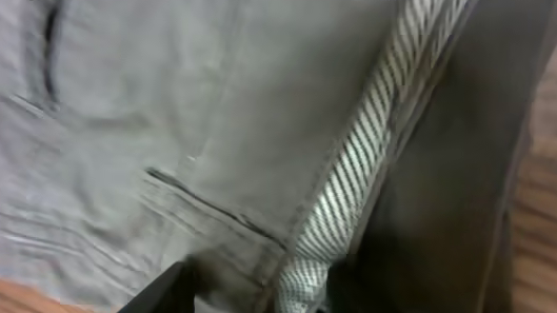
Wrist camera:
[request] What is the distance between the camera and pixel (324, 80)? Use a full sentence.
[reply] Relative to the camera, pixel (324, 80) sits at a depth of 10.7 cm.
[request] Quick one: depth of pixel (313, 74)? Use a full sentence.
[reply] From the viewpoint of this photo, pixel (313, 74) is 10.8 cm away.
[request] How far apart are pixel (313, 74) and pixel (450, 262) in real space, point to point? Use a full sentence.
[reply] The real-world distance between pixel (313, 74) and pixel (450, 262) is approximately 7.0 cm.
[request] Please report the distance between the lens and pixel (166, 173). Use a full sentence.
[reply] Looking through the camera, pixel (166, 173) is about 12.7 cm away.
